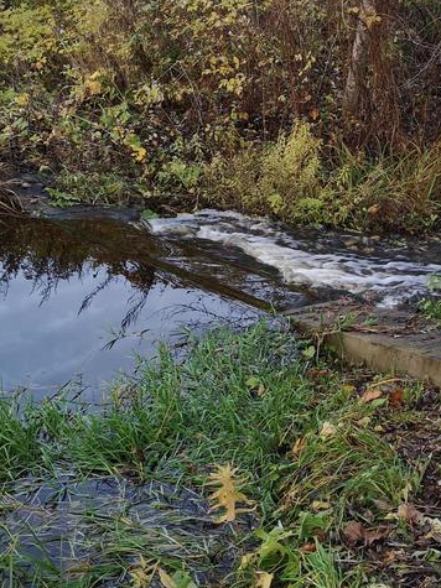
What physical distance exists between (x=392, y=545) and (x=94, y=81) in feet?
25.8

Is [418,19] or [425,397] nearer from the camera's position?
[425,397]

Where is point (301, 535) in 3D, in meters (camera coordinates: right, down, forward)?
(0.34, 1.01, 3.22)

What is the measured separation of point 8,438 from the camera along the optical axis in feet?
13.5

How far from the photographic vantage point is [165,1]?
1002cm

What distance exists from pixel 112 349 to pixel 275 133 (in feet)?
15.3

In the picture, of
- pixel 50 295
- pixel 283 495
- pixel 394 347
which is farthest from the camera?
pixel 50 295

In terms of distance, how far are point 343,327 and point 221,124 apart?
477 cm

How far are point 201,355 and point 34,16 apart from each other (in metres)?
7.69

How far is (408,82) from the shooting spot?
846cm

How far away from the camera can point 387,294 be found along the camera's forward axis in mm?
6391

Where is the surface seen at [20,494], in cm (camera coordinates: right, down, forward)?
(-96, 97, 384)

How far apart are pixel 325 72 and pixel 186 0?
1973 mm

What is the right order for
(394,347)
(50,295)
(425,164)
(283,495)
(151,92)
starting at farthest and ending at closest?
(151,92)
(425,164)
(50,295)
(394,347)
(283,495)

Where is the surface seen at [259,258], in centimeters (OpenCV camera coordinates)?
(37, -33, 729)

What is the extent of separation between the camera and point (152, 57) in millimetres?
10072

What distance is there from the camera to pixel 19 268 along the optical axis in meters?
7.37

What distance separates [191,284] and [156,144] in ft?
10.7

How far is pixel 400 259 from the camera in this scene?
722 cm

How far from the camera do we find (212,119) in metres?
9.45

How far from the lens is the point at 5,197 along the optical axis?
8561 millimetres

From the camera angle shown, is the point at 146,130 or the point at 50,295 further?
the point at 146,130

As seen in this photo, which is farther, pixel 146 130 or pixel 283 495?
pixel 146 130
